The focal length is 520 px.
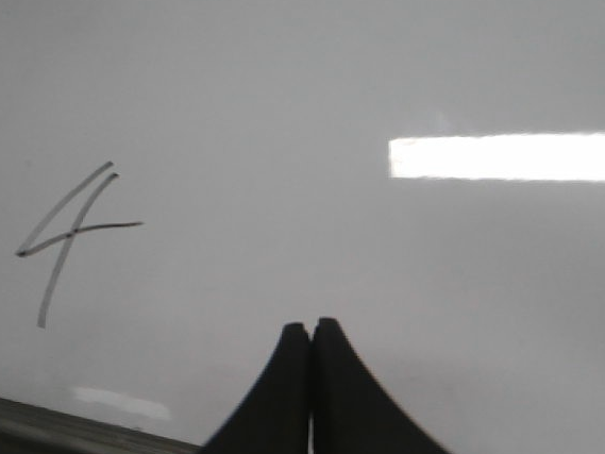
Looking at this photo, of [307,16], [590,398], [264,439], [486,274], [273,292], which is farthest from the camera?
[307,16]

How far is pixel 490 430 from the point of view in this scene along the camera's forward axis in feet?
0.851

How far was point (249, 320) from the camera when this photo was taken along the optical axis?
32.0cm

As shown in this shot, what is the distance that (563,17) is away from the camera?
12.93 inches

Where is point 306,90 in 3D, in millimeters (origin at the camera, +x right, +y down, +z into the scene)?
(3, -97, 371)

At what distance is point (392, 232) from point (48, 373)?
0.242m

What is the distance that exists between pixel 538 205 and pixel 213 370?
21.2 cm

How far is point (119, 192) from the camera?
0.387 meters

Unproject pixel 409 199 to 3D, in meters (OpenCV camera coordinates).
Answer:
(0.066, -0.017, 0.318)

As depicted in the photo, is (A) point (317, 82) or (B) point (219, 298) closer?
(B) point (219, 298)

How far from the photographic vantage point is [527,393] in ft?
0.855

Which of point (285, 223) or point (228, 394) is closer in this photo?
point (228, 394)

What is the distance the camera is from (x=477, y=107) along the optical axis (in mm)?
325

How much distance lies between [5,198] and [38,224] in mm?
47

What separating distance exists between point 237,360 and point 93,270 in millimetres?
131

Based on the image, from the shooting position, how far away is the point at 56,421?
0.329 metres

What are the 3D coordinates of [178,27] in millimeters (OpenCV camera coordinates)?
(-104, -167, 438)

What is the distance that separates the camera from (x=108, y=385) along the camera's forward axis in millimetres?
331

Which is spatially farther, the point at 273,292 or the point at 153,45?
the point at 153,45

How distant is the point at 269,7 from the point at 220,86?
0.256 feet

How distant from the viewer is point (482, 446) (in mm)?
258

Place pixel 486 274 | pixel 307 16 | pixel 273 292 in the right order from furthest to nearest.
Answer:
pixel 307 16
pixel 273 292
pixel 486 274

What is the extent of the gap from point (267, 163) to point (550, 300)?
195 mm
